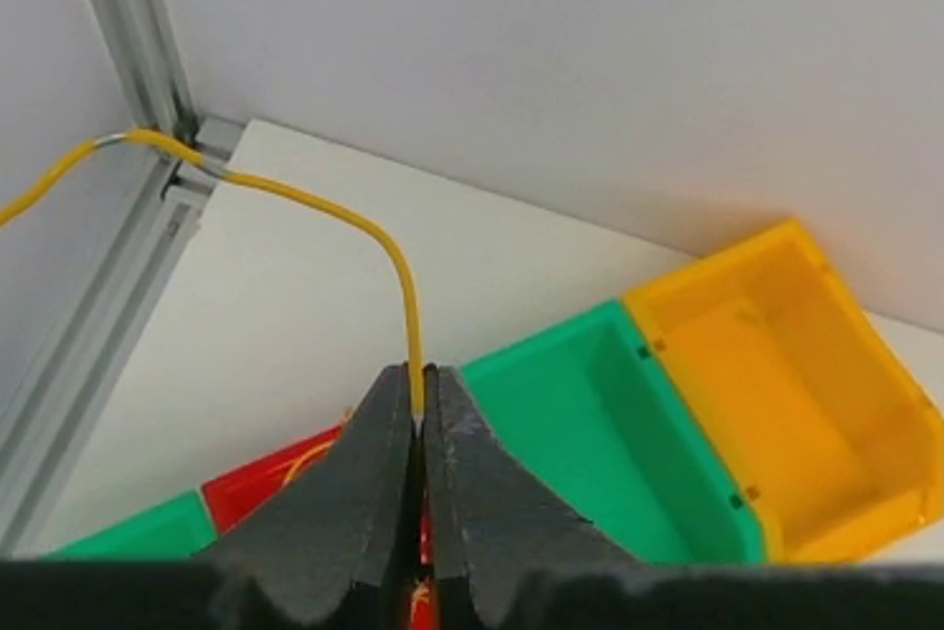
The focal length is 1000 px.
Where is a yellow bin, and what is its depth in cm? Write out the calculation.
Location: (826, 433)
Edge pixels: (721, 252), (887, 543)
Span in the image = √((887 − 721)² + (543 − 252)²) = 335 px
Physical span ≈ 17.9 cm
Depth = focal length × physical span / span in the image = 1000 × 17.9 / 335 = 53.4 cm
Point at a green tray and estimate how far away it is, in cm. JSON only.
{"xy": [579, 397], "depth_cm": 59.1}
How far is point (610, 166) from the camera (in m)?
0.595
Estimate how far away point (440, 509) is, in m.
0.092
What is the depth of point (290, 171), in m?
0.665
